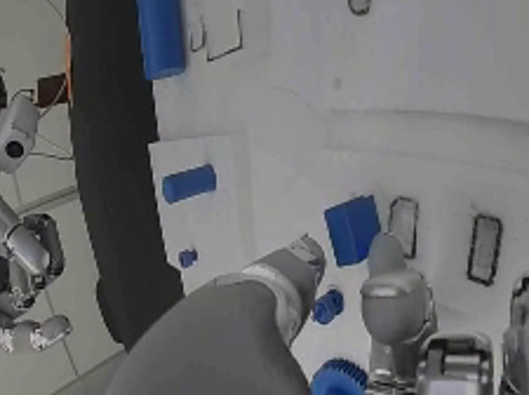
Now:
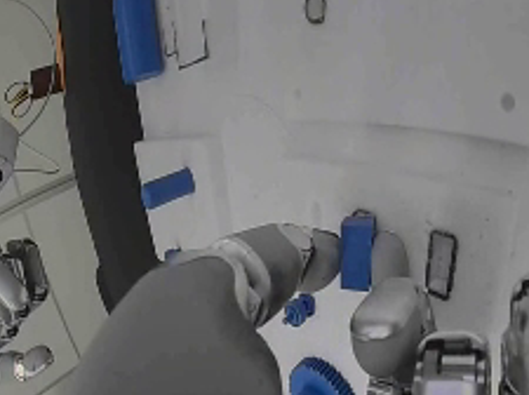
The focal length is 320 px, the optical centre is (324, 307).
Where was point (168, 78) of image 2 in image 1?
[191, 74]
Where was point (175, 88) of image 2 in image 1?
[198, 84]
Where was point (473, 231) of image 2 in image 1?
[518, 215]
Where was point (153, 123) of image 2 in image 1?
[171, 122]
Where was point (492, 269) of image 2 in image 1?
out of view
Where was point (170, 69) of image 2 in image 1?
[195, 64]
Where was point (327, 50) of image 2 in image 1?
[372, 40]
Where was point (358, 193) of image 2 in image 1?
[399, 182]
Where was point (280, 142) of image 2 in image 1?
[314, 134]
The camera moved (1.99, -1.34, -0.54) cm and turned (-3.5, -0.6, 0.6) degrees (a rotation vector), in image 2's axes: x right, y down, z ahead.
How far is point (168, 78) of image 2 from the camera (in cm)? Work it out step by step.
In image 1: (191, 74)
Lens distortion: too large to triangulate
Depth by eye ≈ 22.6 cm
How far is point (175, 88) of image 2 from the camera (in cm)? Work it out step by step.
In image 1: (198, 84)
Lens distortion: too large to triangulate
Depth by eye ≈ 22.4 cm
